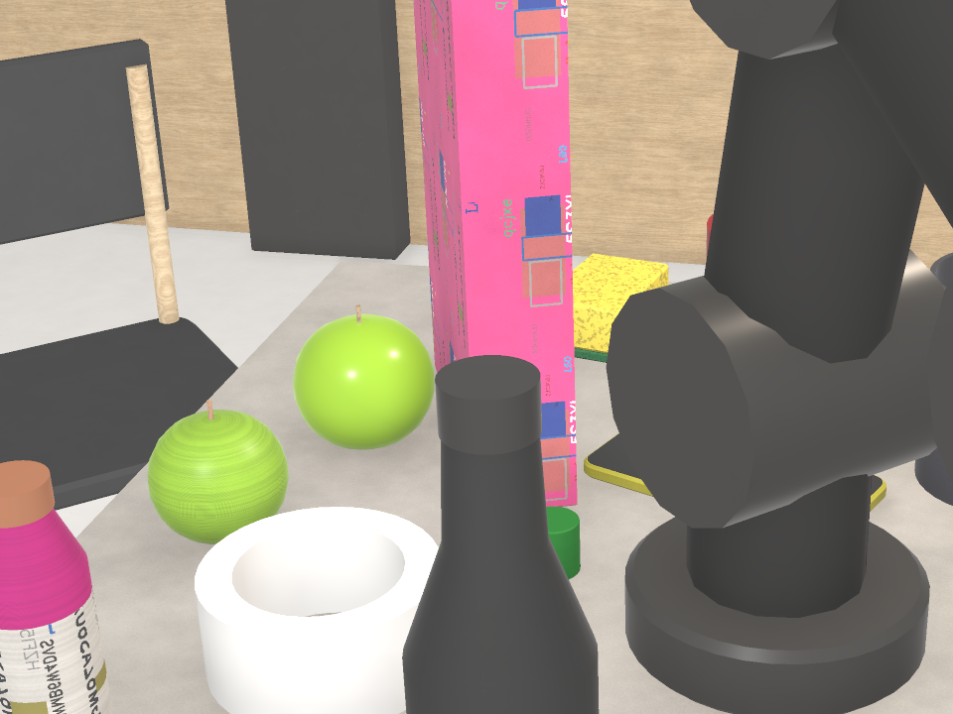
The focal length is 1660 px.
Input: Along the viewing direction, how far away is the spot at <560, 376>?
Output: 83.1 cm.
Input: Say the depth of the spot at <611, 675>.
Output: 72.6 cm.
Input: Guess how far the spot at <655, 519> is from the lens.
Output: 84.7 cm.
